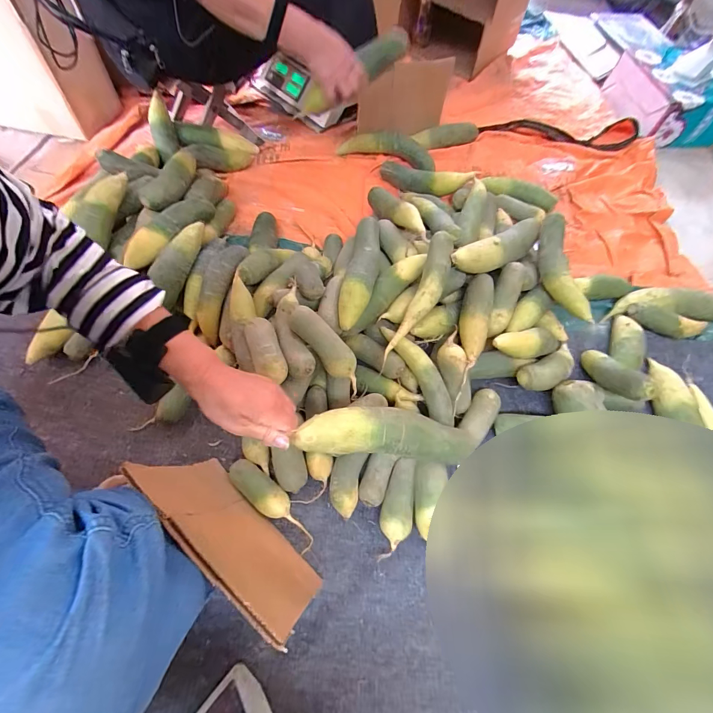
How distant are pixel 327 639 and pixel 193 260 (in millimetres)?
678

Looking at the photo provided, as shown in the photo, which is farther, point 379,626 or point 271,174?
point 271,174

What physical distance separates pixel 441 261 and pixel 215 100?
3.014ft

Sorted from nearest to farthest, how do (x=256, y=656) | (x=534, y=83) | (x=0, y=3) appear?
(x=256, y=656) < (x=0, y=3) < (x=534, y=83)

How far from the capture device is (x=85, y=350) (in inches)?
26.00

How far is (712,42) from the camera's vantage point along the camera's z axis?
1059 mm

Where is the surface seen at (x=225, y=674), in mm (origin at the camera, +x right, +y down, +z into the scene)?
(-175, 424, 468)

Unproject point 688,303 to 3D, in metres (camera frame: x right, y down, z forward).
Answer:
(0.742, -0.119, 0.785)

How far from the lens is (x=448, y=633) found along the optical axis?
497 millimetres

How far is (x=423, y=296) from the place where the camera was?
0.634 m

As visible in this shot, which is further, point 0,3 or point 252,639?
point 0,3

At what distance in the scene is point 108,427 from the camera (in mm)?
625

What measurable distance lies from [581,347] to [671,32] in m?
1.726

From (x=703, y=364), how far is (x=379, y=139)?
964 millimetres

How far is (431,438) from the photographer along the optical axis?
0.503 m

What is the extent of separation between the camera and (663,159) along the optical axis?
3.623 ft

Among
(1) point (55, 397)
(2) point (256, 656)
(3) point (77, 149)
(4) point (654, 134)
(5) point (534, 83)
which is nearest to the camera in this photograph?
(2) point (256, 656)

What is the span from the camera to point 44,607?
0.159 m

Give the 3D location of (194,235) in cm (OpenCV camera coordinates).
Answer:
(-31.8, -23.8, 69.1)

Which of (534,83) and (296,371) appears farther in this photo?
(534,83)

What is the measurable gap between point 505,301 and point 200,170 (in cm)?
79.8

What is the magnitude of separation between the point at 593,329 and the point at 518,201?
0.411 meters

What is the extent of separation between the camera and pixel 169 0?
0.642 meters
